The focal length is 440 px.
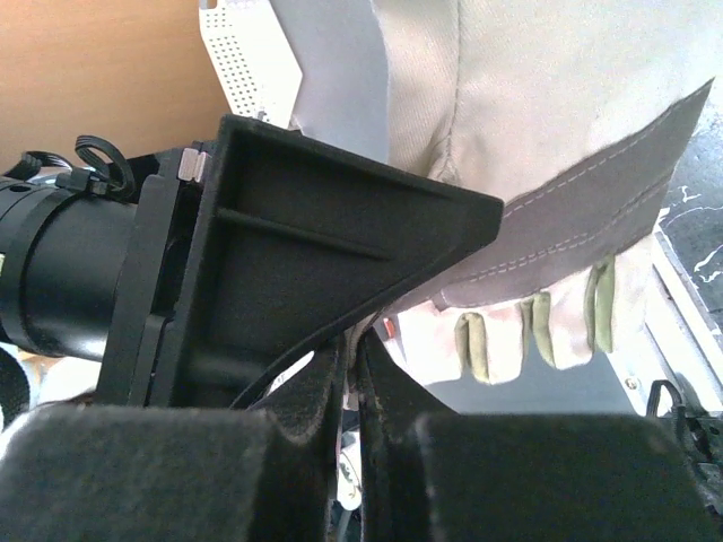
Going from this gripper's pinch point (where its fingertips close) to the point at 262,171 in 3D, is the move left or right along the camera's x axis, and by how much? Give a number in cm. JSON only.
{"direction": "left", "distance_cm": 2.2}

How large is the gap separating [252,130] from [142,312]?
0.06 metres

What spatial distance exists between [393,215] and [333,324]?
0.109ft

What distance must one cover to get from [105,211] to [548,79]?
0.460ft

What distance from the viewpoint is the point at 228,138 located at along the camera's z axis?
0.331 feet

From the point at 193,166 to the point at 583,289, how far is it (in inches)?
6.39

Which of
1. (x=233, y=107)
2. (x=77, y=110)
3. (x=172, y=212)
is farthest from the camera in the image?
(x=77, y=110)

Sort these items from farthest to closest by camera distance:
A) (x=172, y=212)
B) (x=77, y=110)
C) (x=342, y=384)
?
(x=77, y=110) → (x=172, y=212) → (x=342, y=384)

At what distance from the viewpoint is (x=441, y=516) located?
0.093ft

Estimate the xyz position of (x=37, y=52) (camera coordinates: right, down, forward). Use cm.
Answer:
(-63.1, -43.5, 85.2)

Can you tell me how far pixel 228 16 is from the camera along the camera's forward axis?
90.2cm

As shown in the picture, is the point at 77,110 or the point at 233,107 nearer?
the point at 233,107

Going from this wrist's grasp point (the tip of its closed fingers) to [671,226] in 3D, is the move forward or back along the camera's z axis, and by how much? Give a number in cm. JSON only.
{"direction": "forward", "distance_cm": 14.9}

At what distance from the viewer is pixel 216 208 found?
4.04 inches

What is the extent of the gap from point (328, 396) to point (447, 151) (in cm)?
7.8

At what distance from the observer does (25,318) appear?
13.3 centimetres

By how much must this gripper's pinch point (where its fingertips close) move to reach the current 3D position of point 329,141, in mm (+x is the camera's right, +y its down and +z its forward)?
(-54, -249, 608)

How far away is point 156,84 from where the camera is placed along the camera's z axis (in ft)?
3.44

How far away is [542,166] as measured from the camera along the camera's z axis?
145mm

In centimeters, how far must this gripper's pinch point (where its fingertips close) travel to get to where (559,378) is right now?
36.4

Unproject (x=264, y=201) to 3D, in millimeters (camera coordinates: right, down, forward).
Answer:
(-24, -19, 111)

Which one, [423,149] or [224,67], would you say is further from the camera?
[224,67]

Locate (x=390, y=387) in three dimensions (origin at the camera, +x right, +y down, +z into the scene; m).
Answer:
(0.006, 0.023, 0.090)

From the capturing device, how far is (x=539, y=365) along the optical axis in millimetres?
460

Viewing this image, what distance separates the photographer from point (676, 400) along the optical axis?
13.06 inches

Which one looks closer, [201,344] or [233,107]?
[201,344]
